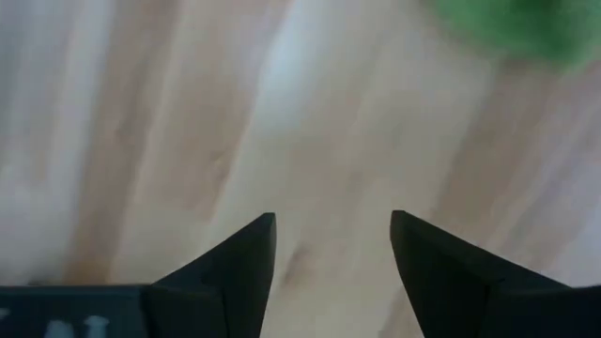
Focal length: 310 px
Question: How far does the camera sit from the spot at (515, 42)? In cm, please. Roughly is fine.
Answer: Measured from the camera, the spot at (515, 42) is 13 cm away.

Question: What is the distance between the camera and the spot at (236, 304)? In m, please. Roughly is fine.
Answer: From the lens, the spot at (236, 304) is about 0.06 m away.

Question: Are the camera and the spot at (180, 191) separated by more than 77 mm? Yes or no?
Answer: Yes.

